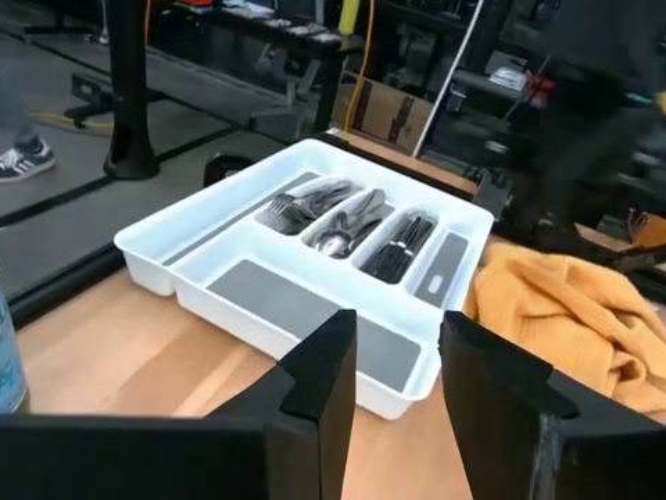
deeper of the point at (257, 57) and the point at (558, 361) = point at (257, 57)
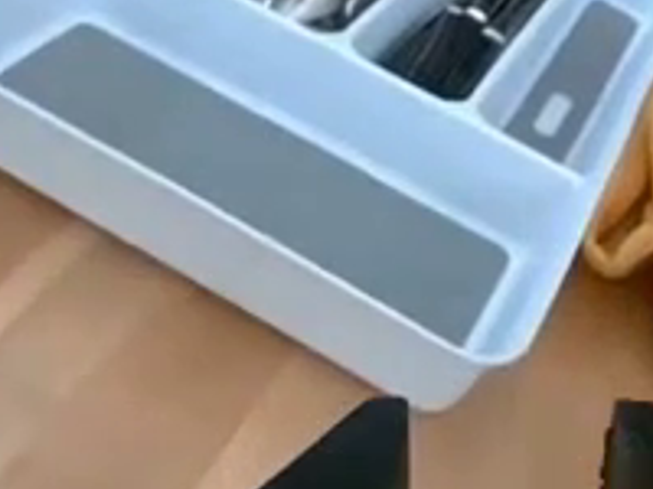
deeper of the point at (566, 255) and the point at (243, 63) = point at (243, 63)
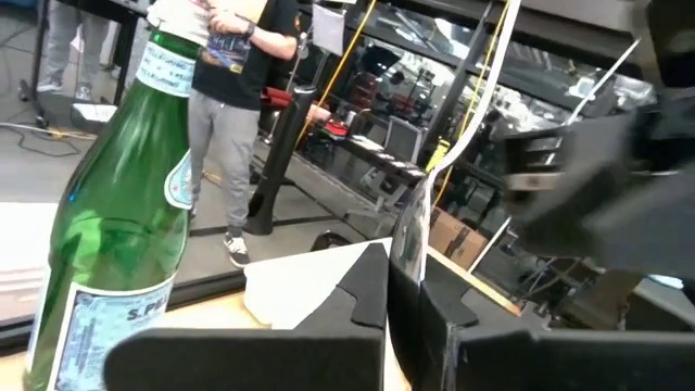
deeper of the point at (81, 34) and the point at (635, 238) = point at (81, 34)
